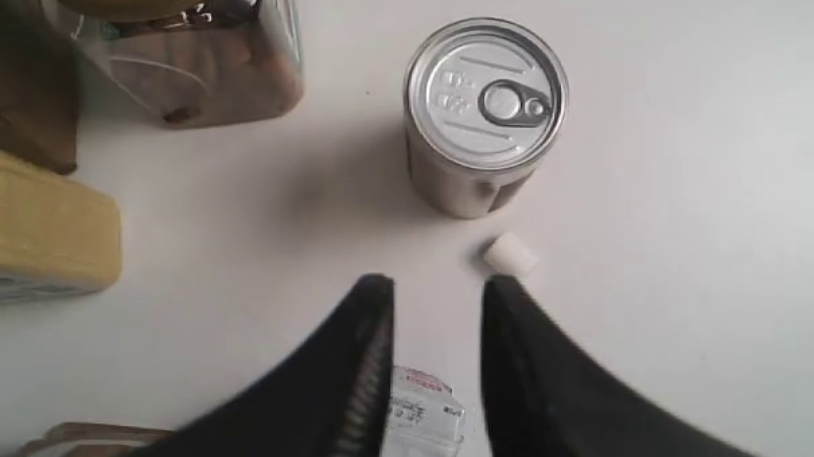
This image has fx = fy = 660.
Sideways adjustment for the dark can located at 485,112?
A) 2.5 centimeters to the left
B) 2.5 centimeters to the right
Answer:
B)
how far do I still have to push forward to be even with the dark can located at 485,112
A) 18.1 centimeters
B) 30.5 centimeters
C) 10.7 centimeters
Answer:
A)
